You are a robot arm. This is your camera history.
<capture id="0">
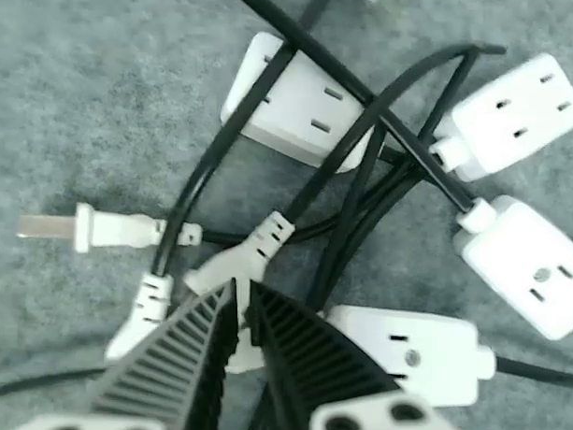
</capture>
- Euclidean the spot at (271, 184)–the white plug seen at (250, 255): 1 inch
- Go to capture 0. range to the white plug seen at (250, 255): 6 inches
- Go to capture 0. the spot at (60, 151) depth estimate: 6 inches
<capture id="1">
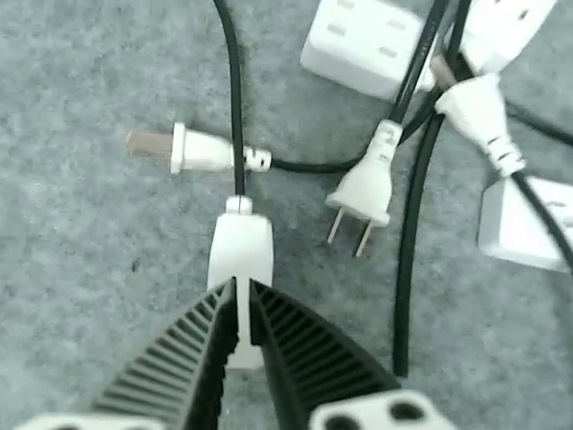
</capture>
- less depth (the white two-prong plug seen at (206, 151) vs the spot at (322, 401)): The spot at (322, 401)
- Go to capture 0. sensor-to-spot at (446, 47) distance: 7 inches
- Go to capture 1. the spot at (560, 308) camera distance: 7 inches
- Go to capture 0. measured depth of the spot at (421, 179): 6 inches
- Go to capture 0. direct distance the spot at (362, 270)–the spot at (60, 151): 5 inches
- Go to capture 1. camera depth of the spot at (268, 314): 4 inches
